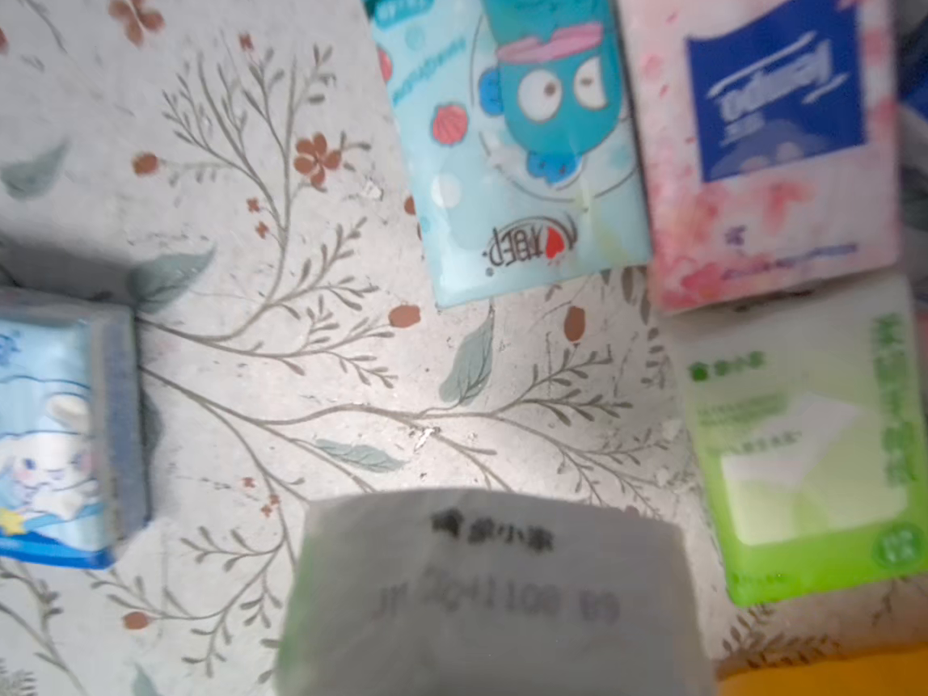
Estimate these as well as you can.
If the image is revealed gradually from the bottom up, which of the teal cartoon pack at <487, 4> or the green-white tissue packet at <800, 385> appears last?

the teal cartoon pack

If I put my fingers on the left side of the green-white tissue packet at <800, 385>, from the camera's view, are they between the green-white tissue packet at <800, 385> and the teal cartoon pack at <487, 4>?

yes

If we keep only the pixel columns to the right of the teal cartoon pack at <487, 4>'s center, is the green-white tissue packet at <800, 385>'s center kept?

yes

